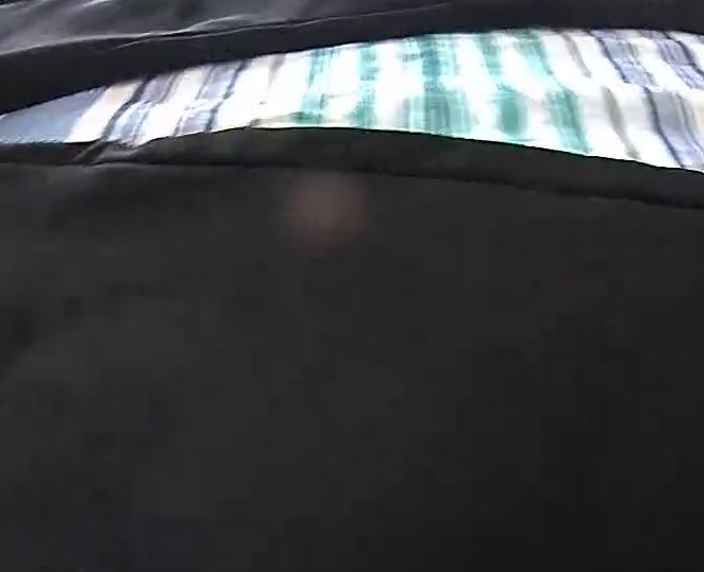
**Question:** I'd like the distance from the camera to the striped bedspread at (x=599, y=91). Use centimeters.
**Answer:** It's about 22 centimeters away.

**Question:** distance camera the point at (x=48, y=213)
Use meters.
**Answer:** Roughly 0.19 meters.

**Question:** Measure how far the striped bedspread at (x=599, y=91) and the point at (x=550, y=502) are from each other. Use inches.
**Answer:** Around 7 inches, point to point.

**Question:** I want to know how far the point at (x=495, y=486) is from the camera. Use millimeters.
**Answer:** Estimated at 114 millimeters.

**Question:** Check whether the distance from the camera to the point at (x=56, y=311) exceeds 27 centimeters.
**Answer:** No.

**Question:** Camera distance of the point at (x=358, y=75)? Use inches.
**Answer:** It's 10 inches away.

